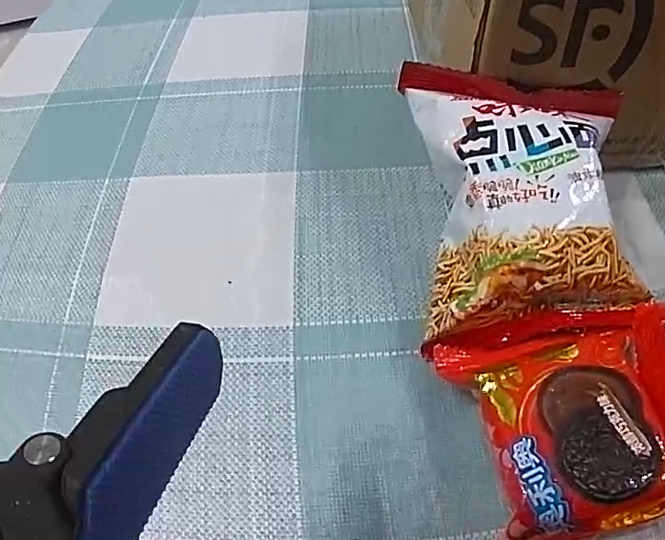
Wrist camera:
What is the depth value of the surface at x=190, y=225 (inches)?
Somewhere near 9.0 in.
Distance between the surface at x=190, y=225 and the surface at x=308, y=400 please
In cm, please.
About 9.1 cm apart.
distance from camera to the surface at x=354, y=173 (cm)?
24.1 cm or so.
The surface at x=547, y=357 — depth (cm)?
15.9 cm from the camera.
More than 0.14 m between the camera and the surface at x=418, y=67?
Yes.
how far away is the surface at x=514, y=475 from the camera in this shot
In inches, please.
About 5.3 in from the camera.
